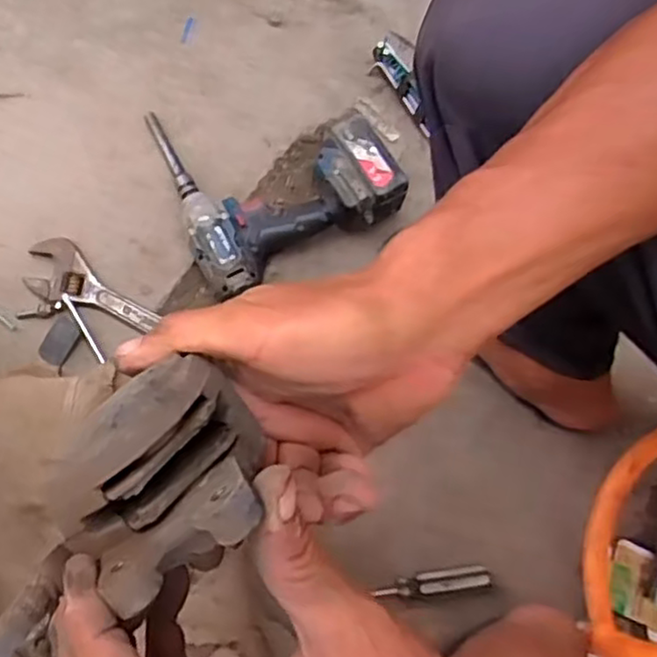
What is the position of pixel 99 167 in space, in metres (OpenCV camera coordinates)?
(-0.277, -0.195, 0.784)

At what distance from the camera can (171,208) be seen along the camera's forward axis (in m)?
0.785

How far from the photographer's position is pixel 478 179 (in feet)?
1.006

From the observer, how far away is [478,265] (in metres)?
0.294

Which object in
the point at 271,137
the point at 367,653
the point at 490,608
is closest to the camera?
the point at 367,653

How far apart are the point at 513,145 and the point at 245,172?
535 mm

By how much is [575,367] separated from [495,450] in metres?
0.162

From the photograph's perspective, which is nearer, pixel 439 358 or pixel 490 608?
pixel 439 358

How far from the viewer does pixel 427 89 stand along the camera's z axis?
411 millimetres

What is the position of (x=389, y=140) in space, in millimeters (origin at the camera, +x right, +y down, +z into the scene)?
(75, -234, 846)

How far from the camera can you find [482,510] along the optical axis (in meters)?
0.772

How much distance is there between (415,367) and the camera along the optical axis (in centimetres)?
29.5

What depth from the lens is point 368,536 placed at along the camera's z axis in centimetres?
74.4

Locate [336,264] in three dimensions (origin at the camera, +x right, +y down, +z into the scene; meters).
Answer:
(0.008, -0.077, 0.810)

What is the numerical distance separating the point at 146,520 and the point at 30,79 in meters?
0.744

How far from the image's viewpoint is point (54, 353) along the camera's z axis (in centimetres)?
71.8

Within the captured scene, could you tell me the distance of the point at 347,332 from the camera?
27.1cm

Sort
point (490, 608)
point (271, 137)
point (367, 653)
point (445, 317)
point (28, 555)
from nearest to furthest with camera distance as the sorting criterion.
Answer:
point (367, 653)
point (445, 317)
point (28, 555)
point (490, 608)
point (271, 137)

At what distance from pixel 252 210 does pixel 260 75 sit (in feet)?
0.713

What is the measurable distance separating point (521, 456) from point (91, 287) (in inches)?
19.45

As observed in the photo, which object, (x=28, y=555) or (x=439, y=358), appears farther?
(x=28, y=555)

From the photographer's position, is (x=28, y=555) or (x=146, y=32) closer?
(x=28, y=555)

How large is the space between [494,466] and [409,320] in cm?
53.7
